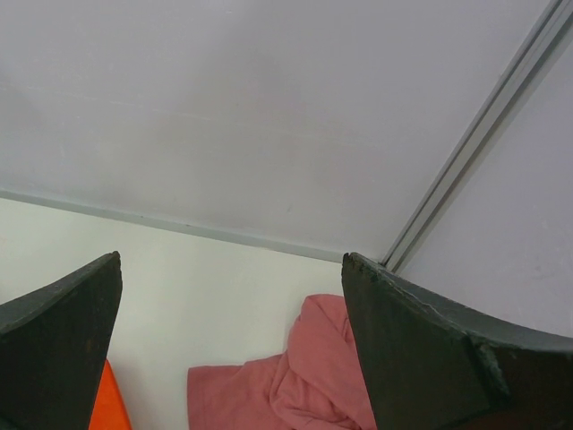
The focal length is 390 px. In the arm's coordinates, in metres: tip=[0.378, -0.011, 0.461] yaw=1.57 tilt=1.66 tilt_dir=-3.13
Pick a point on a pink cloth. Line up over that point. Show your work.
Pink cloth: pixel (298, 389)
Going straight down, the gripper lands: below the image
Offset right in the image ~ 0.126 m
Offset up in the image ~ 0.104 m
Image right, in the arm's axes = (cos(yaw), sin(yaw)) = (cos(1.57), sin(1.57)) = (0.001, 1.000)
Image up, in the arm's axes = (-sin(yaw), cos(yaw)) = (-1.000, 0.001)
Move = offset right * image right + offset up * image up = 0.126 * (0.001, 1.000) + 0.104 * (-1.000, 0.001) = (-0.104, 0.126) m
Target = tip + move = (0.378, -0.011) + (-0.104, 0.126) = (0.274, 0.115) m
Distance to move = sqrt((-0.104)**2 + 0.126**2) = 0.163 m
Lined up before moving (within 0.02 m)? 0.163 >= 0.02, so no
